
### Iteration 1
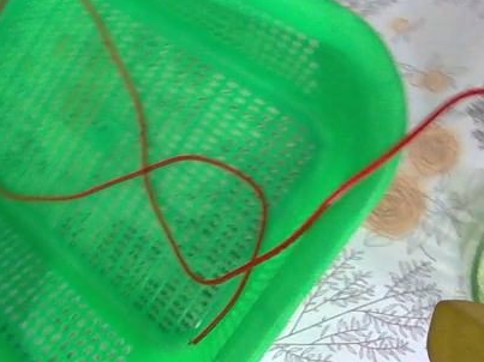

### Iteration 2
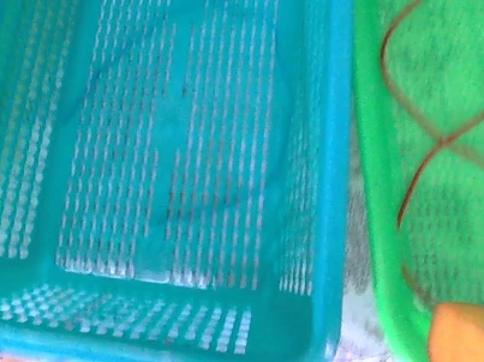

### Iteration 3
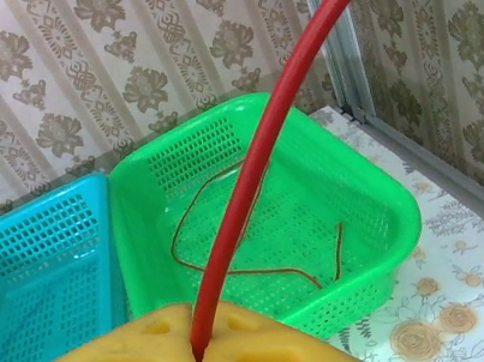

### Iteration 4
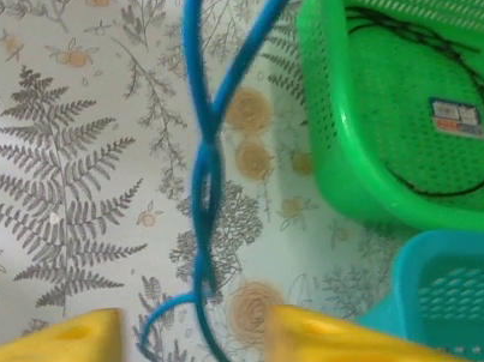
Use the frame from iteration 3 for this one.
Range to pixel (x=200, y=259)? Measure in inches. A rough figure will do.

23

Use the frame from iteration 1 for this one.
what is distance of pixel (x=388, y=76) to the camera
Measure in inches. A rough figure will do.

8

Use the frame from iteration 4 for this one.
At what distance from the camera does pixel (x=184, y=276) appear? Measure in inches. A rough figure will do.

12

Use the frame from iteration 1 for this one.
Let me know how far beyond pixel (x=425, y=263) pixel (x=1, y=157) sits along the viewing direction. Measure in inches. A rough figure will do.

3

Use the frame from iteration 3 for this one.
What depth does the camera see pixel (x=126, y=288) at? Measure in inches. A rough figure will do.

18

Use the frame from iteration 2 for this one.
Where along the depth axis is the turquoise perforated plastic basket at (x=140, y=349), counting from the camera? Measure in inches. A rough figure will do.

10

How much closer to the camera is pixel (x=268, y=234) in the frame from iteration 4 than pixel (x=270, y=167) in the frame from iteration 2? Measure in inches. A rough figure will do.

2

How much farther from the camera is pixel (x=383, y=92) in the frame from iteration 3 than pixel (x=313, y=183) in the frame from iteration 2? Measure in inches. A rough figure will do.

16

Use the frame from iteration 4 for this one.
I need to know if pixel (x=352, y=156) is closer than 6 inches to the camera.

Nope.

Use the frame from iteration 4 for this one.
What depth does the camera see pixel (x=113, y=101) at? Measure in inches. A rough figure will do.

12

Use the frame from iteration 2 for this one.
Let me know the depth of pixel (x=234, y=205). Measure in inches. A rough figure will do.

15

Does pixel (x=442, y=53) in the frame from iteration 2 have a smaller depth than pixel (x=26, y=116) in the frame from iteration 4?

Nope.

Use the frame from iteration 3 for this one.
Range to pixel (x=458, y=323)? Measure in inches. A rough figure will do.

17

